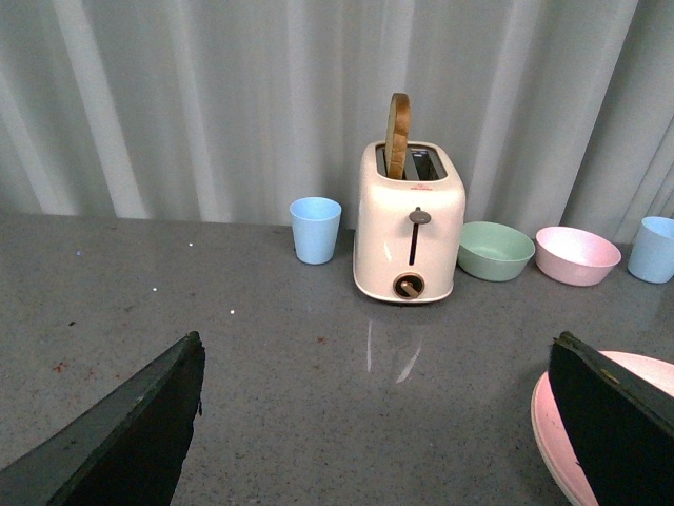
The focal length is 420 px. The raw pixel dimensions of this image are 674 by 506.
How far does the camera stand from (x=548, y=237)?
699 millimetres

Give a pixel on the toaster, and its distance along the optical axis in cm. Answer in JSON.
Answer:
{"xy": [408, 224], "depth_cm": 49.3}

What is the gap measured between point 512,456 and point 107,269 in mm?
591

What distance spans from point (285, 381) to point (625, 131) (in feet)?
2.049

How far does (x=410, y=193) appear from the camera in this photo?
48.9cm

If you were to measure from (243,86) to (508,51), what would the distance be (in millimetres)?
398

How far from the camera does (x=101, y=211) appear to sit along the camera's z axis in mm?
806

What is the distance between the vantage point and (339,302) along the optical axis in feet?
1.901

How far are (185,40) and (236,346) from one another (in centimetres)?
43.8

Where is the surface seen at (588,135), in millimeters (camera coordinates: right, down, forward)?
(389, -191, 644)

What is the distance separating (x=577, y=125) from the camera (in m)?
0.629

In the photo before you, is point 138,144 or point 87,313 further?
point 138,144

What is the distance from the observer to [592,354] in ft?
0.294

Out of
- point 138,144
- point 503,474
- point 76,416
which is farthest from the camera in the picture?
point 138,144

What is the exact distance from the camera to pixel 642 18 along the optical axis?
57.9 centimetres

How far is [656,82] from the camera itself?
1.937 ft

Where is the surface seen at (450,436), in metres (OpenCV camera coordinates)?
(0.109, 0.170, 0.401)

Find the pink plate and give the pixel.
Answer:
(551,438)

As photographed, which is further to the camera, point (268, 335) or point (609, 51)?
point (609, 51)
